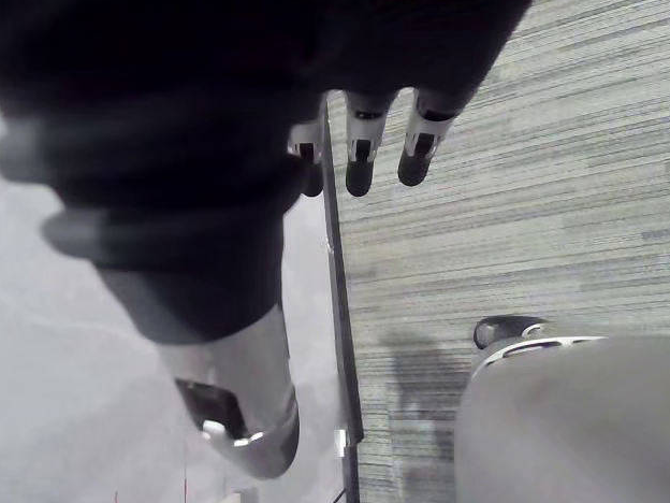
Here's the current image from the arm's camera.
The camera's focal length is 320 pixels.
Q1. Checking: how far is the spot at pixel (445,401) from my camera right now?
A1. 57.3 centimetres

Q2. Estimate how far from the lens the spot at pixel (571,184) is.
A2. 59.1 centimetres

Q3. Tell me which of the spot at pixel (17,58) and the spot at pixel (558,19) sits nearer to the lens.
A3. the spot at pixel (17,58)

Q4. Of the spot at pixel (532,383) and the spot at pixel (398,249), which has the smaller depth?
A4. the spot at pixel (532,383)

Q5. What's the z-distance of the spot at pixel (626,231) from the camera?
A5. 54.0 centimetres

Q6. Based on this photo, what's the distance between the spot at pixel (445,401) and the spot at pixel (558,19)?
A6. 79.1 centimetres

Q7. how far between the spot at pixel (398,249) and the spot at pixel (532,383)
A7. 55.2 centimetres

